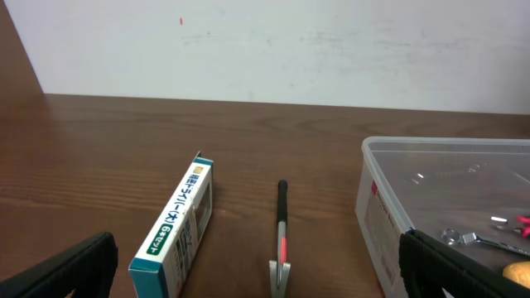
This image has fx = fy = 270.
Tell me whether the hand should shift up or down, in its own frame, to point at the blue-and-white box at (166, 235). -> Down.
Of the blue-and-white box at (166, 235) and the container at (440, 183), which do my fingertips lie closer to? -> The blue-and-white box.
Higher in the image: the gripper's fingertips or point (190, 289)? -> The gripper's fingertips.
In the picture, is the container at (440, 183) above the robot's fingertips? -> Yes.
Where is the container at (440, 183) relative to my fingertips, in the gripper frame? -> 0.212 m to the right; 0.107 m down; 0.203 m forward.
